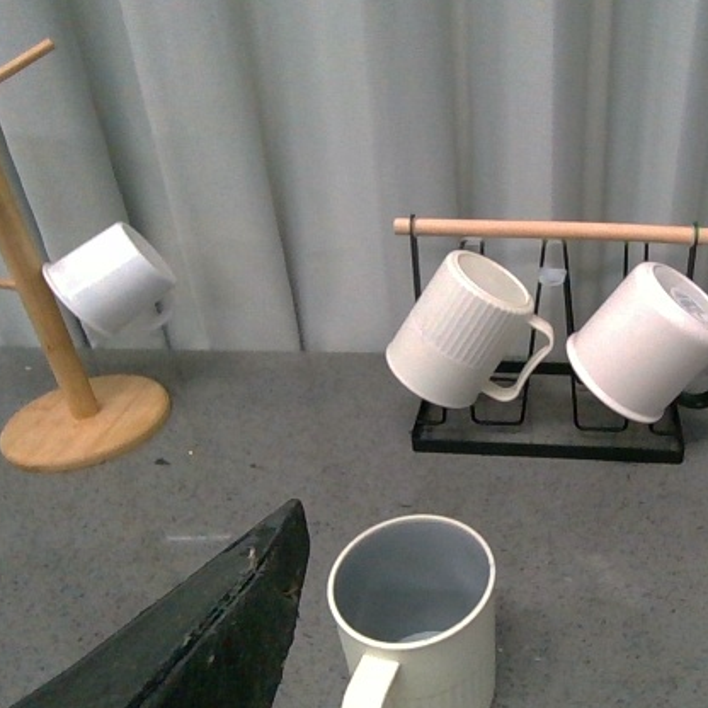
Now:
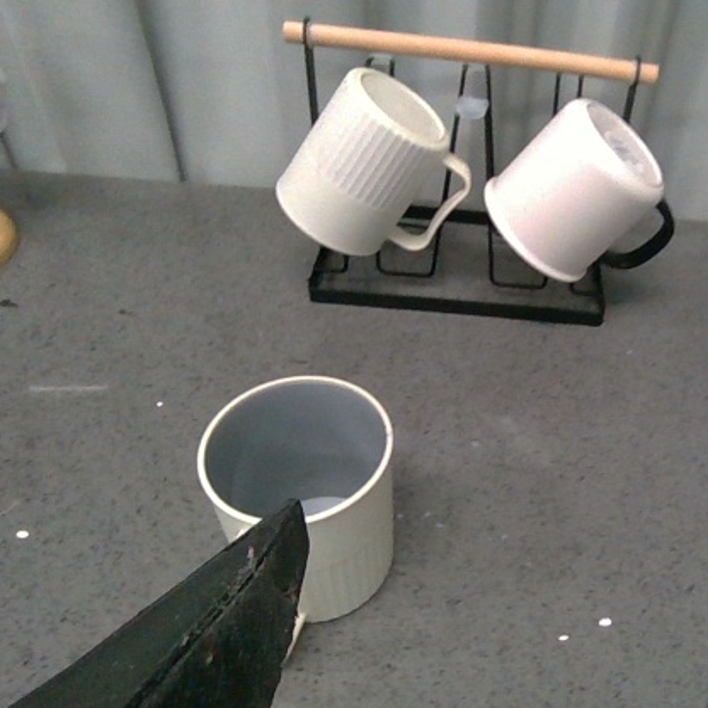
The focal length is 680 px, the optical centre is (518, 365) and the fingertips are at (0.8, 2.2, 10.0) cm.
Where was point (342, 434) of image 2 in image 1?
[450, 569]
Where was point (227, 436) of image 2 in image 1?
[351, 569]
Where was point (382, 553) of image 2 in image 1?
[485, 685]
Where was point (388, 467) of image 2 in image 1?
[491, 598]
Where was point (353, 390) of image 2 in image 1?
[459, 527]
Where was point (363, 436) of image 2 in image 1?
[468, 570]
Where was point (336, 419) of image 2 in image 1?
[444, 554]
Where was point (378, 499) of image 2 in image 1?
[481, 630]
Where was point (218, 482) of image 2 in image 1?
[344, 611]
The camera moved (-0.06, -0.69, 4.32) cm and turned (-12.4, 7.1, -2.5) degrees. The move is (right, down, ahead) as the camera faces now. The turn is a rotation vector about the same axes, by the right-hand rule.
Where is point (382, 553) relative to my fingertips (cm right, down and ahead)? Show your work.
In image 1: (485, 685)
Lens distortion: small
Without the rotation = (485, 685) rotated by (12.4, -7.1, 2.5) degrees = (395, 519)
Disparity in y = 519 - 553 = -34 px
Pixels from centre = 519 - 365 = 154 px
Depth = (focal length * move down - pixels from centre * move ahead) / disparity = (680 * (-0.69) - 154 * 4.32) / (-34) = (-469.2 - 665.28) / (-34) = -1134.48 / (-34) = 33.4 cm
Right of the camera = (x - centre x) * depth / focal length = (382 - 518) * 33.4 / 680 = -6.7 cm
Down from the camera = (y - centre y) * depth / focal length = (553 - 365) * 33.4 / 680 = 9.2 cm
From the fingertips = (right, down, depth) - fingertips = (-6.7, 9.2, 33.4) - (0.8, 2.2, 10.0) = (-7.5, 7.0, 23.4) cm
Between the fingers? no
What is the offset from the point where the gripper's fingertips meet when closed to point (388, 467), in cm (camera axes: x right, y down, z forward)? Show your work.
In image 1: (491, 598)
Lens distortion: small
Without the rotation = (491, 598) rotated by (12.4, -7.1, 2.5) degrees = (402, 441)
Disparity in y = 441 - 467 = -26 px
Pixels from centre = 441 - 365 = 76 px
Depth = (focal length * move down - pixels from centre * move ahead) / disparity = (680 * (-0.69) - 76 * 4.32) / (-26) = (-469.2 - 328.32) / (-26) = -797.52 / (-26) = 30.7 cm
Right of the camera = (x - centre x) * depth / focal length = (388 - 518) * 30.7 / 680 = -5.9 cm
Down from the camera = (y - centre y) * depth / focal length = (467 - 365) * 30.7 / 680 = 4.6 cm
From the fingertips = (right, down, depth) - fingertips = (-5.9, 4.6, 30.7) - (0.8, 2.2, 10.0) = (-6.7, 2.4, 20.7) cm
Between the fingers? no
